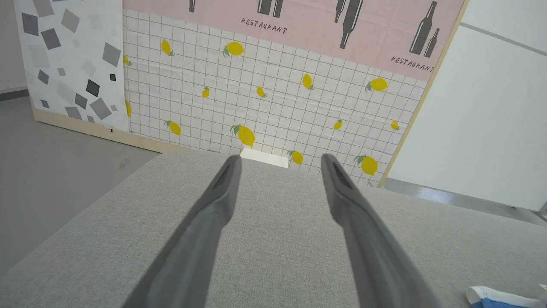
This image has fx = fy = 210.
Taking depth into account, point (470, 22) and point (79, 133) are 1.931 m apart.
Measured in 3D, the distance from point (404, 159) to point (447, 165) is 0.247 m.
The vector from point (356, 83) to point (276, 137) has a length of 0.398 m.
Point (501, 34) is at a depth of 0.870 m.
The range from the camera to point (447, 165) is 1.131 m.
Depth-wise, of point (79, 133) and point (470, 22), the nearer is point (470, 22).
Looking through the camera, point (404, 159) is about 1.134 m away.
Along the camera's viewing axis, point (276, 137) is 0.949 m out.
